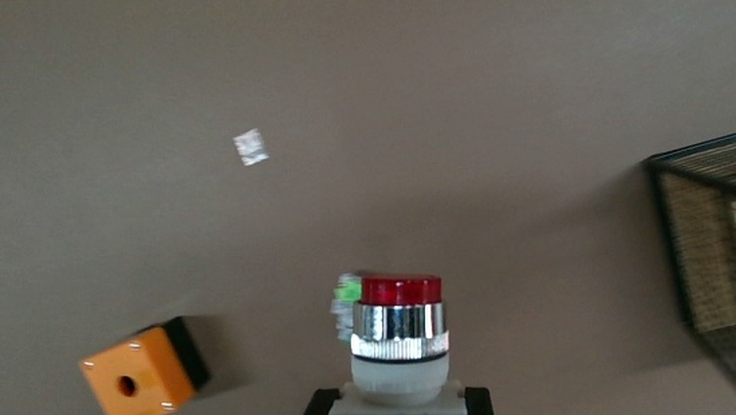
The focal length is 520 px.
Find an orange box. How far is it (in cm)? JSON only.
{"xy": [141, 379], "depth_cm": 48.5}
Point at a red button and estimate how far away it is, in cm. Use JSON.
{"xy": [381, 289], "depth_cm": 15.1}
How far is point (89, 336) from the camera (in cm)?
56.1
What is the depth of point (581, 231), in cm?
46.4
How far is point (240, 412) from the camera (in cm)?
55.2
